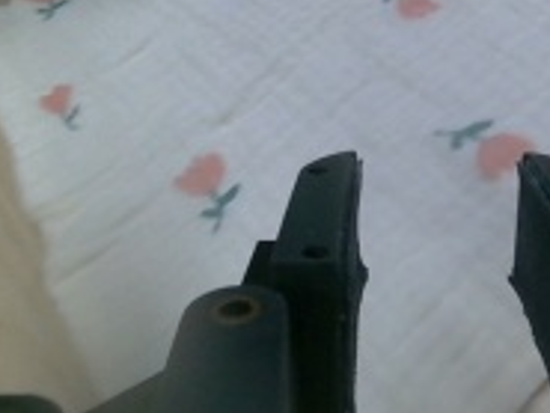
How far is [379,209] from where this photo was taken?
0.185 m

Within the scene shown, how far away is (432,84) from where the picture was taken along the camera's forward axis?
20.3cm

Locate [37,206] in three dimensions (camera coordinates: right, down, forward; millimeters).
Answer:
(-79, 0, 234)

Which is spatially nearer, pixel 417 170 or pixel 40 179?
pixel 417 170

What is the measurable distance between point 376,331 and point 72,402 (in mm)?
84

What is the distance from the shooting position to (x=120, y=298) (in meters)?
0.200

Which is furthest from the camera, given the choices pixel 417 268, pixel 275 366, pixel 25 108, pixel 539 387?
pixel 25 108

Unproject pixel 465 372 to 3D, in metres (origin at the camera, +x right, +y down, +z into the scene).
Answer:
(0.046, 0.040, 0.152)

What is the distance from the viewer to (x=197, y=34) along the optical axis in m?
0.259

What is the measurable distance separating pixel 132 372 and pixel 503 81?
13.8 cm

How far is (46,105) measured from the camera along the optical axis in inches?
10.39

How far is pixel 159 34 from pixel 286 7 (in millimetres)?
54

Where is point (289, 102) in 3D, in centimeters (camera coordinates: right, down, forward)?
(0.6, -3.6, 22.1)

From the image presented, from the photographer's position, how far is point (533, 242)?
0.280 ft

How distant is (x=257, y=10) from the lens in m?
0.255

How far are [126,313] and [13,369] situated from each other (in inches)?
1.38

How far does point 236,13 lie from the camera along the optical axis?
258mm

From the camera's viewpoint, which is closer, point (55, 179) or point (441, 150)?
point (441, 150)

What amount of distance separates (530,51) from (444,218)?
67mm

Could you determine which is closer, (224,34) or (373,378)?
(373,378)

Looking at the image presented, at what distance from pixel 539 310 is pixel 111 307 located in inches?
5.61

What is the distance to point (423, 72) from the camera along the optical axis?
0.207m

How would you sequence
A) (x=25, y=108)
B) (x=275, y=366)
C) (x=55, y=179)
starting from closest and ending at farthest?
(x=275, y=366), (x=55, y=179), (x=25, y=108)
